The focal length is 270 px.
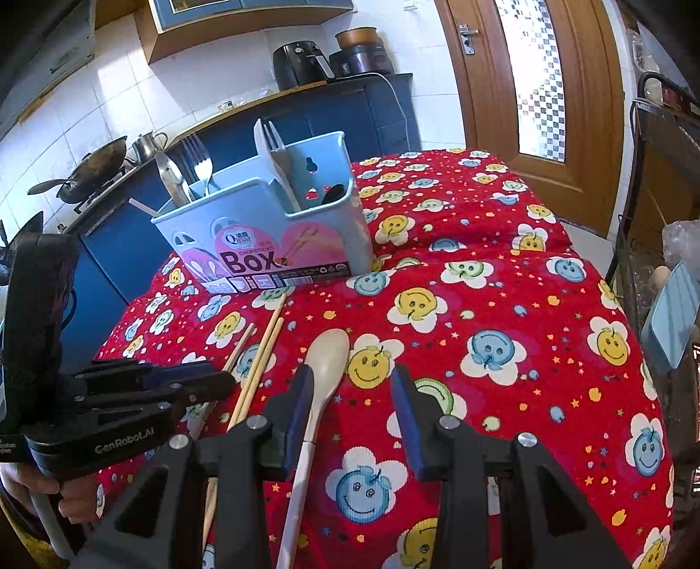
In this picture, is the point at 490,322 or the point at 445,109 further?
the point at 445,109

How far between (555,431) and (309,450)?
0.422 feet

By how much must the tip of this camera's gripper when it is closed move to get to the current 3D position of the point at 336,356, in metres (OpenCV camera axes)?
(-0.010, -0.004, 0.033)

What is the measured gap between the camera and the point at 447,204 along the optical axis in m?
0.258

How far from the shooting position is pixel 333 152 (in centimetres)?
19.3

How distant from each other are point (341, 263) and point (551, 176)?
55.63 inches

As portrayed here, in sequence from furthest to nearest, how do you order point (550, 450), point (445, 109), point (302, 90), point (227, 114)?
point (445, 109) > point (302, 90) > point (227, 114) > point (550, 450)

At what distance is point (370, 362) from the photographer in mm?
157

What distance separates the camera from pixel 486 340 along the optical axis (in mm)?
144

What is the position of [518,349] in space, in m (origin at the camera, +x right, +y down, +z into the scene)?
(0.098, 0.026, 0.133)

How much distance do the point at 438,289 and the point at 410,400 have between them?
10.8cm

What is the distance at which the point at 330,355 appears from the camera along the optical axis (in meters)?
0.163

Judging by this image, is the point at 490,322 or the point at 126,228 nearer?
the point at 490,322

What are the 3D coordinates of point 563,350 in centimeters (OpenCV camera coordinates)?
(12.7, 2.8, 12.1)

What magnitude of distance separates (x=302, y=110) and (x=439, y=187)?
2.634ft

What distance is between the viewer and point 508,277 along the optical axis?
17.1cm

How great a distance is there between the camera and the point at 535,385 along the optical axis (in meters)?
0.114

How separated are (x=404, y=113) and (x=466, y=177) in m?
1.220

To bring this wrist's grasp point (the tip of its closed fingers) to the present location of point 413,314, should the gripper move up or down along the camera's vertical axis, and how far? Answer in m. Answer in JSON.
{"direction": "up", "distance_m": 0.029}

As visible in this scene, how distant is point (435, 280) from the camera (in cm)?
18.9

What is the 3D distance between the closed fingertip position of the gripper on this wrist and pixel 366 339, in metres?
0.044

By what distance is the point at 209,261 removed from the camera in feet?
0.738

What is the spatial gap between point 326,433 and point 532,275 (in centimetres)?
17.7

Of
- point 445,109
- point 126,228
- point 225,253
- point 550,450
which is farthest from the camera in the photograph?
point 445,109

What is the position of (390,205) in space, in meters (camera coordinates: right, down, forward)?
(0.045, -0.111, 0.287)

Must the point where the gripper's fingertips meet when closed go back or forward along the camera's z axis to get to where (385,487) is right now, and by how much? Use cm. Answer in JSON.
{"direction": "back", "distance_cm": 2.6}

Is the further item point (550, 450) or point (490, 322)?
point (490, 322)
